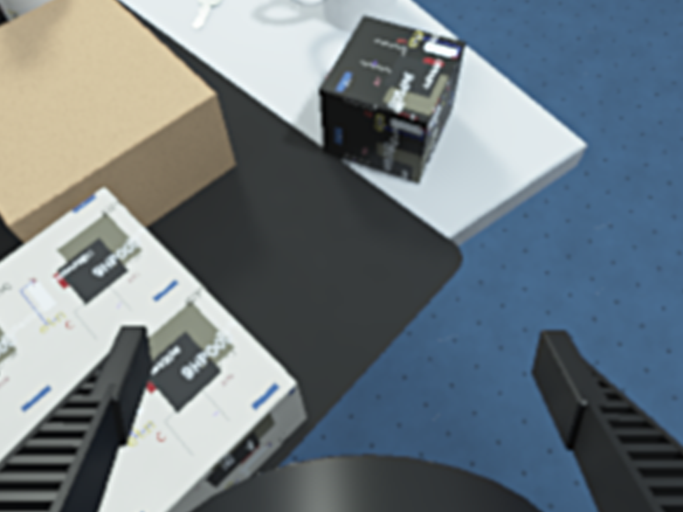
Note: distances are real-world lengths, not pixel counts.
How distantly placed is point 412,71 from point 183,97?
154 mm

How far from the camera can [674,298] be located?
1.09 metres

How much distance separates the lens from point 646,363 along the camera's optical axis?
3.401ft

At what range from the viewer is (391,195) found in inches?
17.60

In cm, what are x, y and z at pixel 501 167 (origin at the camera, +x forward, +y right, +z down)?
(45.7, 11.9, -6.6)

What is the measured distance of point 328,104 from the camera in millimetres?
412

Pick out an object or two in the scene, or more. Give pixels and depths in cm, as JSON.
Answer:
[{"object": "key", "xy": [207, 3], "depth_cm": 54.6}, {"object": "box", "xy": [389, 97], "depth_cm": 39.7}]

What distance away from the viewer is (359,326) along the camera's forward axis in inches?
15.77

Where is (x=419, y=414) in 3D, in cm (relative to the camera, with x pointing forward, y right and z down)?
(100.4, 12.3, 25.0)

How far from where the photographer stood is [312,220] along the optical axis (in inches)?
17.23

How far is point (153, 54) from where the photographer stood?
1.341ft

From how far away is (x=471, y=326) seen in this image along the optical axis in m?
1.07
